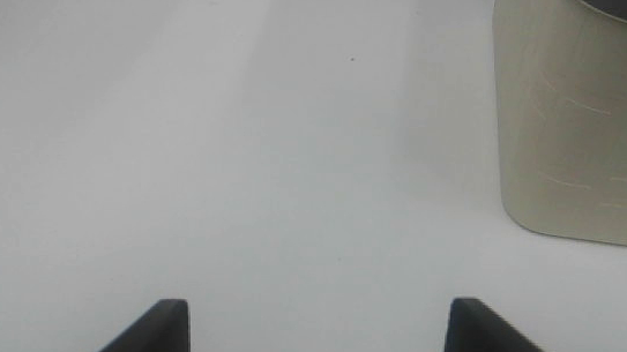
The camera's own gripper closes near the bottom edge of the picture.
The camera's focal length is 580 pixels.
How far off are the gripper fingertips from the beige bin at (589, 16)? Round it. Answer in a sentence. The beige bin at (589, 16) is located 25 centimetres from the end effector's fingertips.
